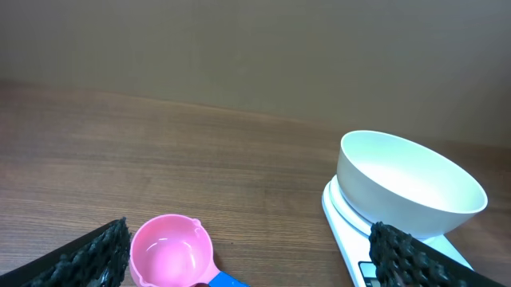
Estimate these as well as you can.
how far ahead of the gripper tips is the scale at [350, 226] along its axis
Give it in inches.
roughly 6.7 in
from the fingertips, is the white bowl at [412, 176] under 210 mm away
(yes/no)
no
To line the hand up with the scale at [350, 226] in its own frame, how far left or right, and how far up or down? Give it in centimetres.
right by 11.6 cm, down by 15.9 cm
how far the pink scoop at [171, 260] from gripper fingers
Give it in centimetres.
roughly 19.8 cm
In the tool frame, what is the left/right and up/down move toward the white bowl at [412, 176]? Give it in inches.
right by 9.0 in, down by 5.3 in
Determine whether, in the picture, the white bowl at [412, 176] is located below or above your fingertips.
above
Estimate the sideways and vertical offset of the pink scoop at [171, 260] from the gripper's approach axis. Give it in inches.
left by 3.3 in, down by 5.7 in
